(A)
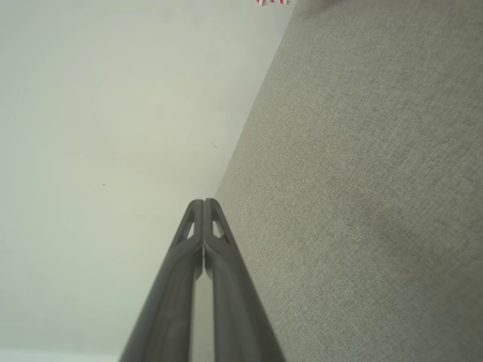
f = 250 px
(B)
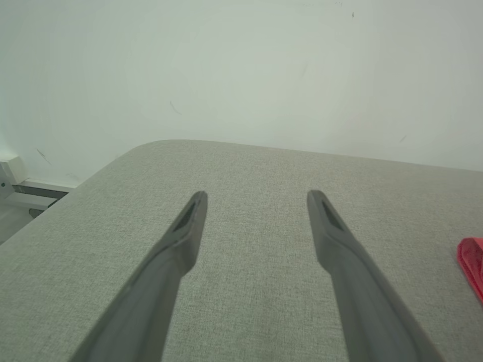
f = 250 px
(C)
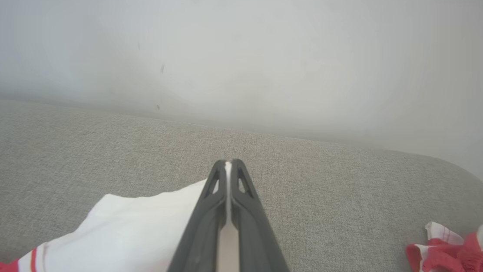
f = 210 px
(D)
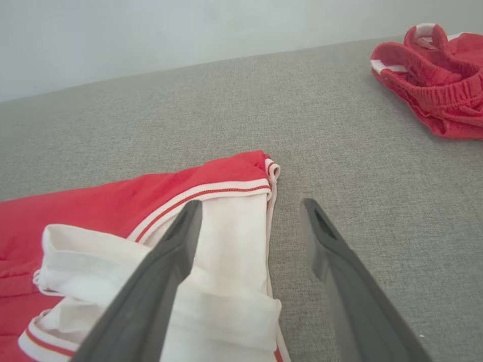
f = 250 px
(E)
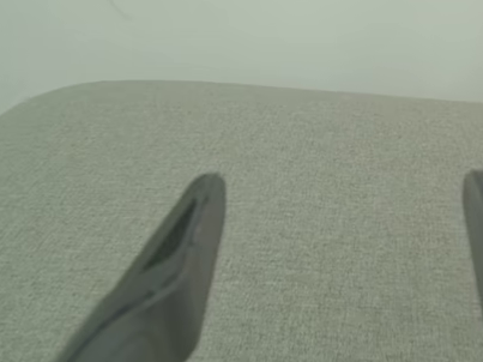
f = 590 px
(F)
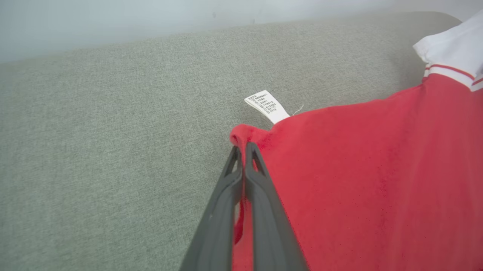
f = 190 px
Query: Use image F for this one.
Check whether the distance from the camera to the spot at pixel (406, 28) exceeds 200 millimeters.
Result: yes
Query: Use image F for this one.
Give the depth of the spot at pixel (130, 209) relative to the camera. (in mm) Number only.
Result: 133
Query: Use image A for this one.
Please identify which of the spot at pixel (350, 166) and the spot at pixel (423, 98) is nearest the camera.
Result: spot at pixel (423, 98)
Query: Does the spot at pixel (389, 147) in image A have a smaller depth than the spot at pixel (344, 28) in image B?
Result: yes
